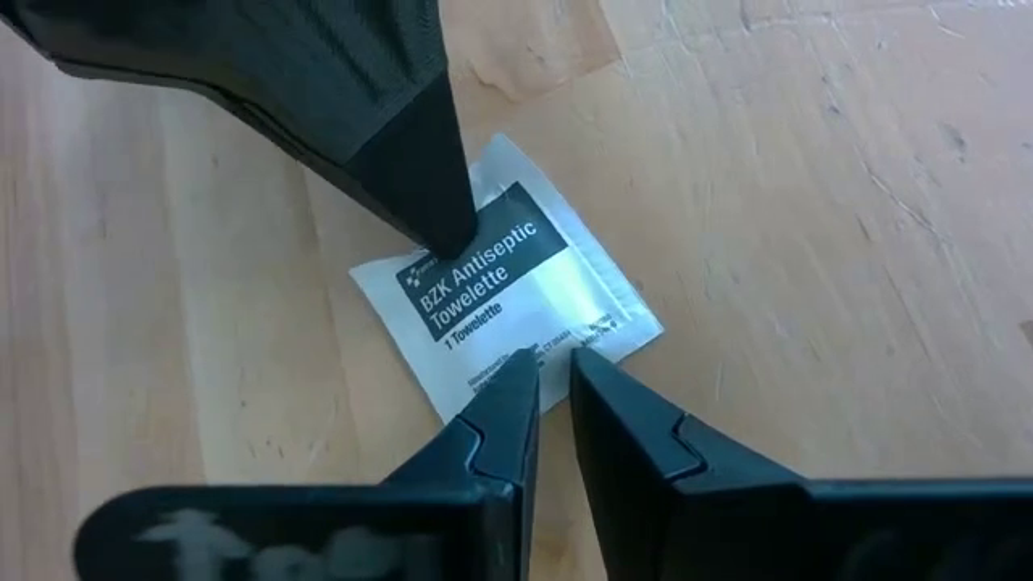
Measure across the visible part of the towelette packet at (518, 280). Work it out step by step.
Real size: about 4.9 cm
Endpoints: (410, 365), (587, 228)
Size in pixels = sqrt((587 - 410)^2 + (365 - 228)^2) = 224 px
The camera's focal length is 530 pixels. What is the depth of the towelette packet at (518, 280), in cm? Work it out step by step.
Distance = focal length * real size / size in pixels = 530 * 4.9 / 224 = 11.6 cm
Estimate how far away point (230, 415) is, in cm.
13.1
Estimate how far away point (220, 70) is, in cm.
7.0
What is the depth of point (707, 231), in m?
0.104
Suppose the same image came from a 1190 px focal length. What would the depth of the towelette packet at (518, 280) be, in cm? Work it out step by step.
Distance = focal length * real size / size in pixels = 1190 * 4.9 / 224 = 26.0 cm
